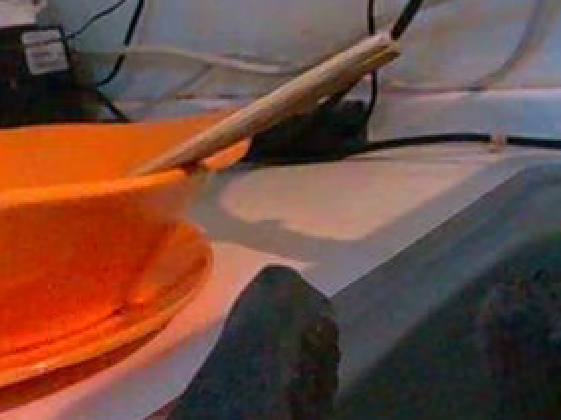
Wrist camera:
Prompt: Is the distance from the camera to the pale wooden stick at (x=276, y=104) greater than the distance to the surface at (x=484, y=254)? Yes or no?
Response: no

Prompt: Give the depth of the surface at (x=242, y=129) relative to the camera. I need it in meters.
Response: Maybe 0.248 meters.

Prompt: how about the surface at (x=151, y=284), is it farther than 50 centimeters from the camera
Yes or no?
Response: no

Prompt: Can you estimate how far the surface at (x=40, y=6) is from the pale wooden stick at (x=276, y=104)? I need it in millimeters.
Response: Around 531 millimeters.

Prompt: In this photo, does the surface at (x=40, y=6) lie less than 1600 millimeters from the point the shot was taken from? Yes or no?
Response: yes

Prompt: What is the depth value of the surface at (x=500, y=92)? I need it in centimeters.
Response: It's 51.0 centimeters away.

